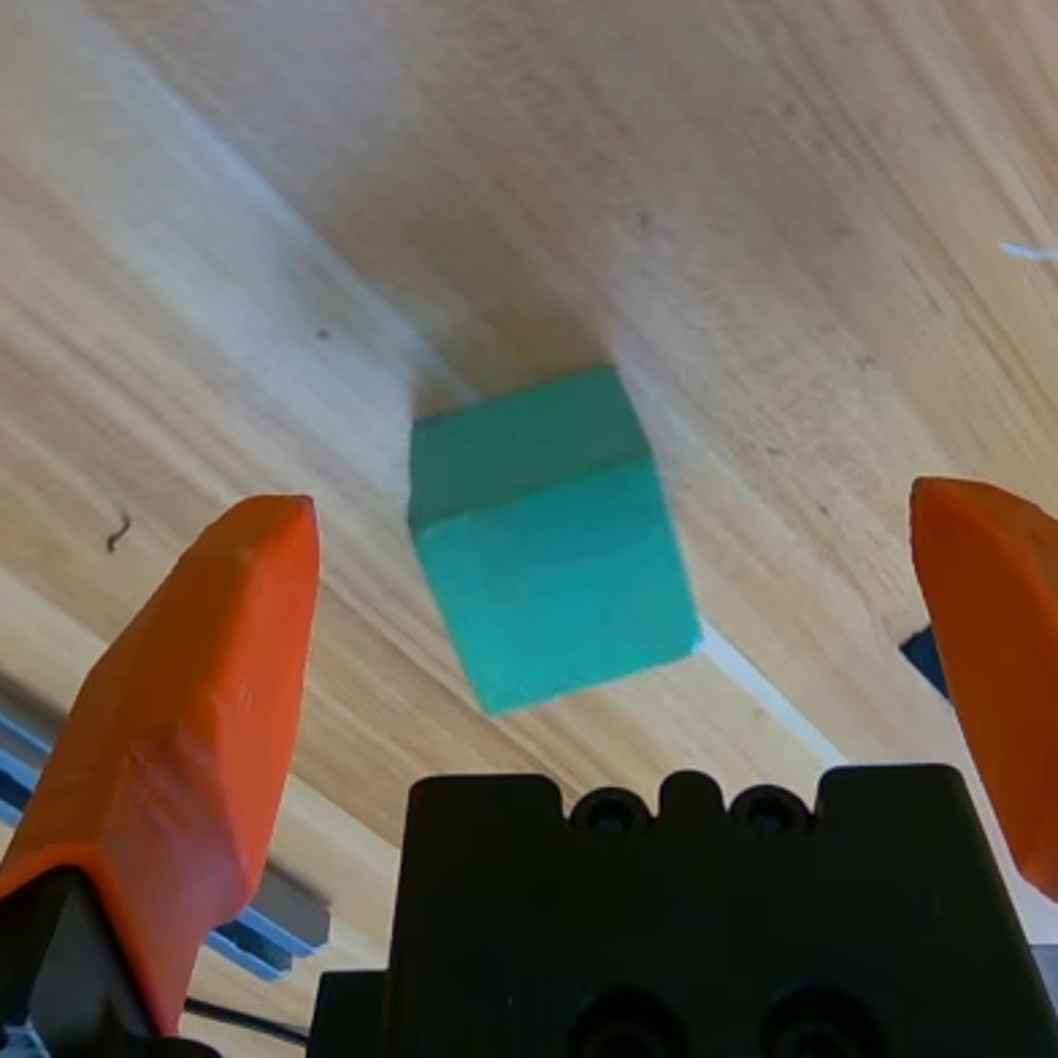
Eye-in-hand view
**Quick one: depth of the green cube?
(a) 8.5 cm (b) 2.2 cm (c) 4.3 cm (d) 16.9 cm**
(d) 16.9 cm

**Measure longest side of the green cube.
(a) 5.6 cm (b) 9.1 cm (c) 3.4 cm**
(a) 5.6 cm

**I'd like to know the width of the green cube.
(a) 15.6 cm (b) 9.9 cm (c) 6.2 cm (d) 4.0 cm**
(d) 4.0 cm

